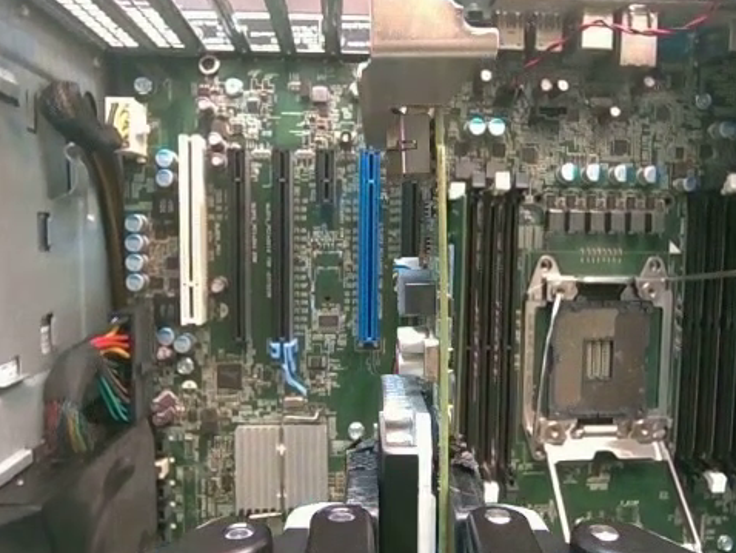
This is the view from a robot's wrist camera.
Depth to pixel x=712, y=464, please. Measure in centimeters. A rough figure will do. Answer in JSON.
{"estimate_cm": 30}
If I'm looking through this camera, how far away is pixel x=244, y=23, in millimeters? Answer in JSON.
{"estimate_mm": 246}
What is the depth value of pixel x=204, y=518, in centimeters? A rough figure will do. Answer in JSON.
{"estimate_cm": 30}
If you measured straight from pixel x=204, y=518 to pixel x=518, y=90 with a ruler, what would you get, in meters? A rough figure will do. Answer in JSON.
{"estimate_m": 0.26}
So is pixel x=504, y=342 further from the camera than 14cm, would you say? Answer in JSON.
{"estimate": true}
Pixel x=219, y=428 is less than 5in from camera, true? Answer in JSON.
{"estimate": false}
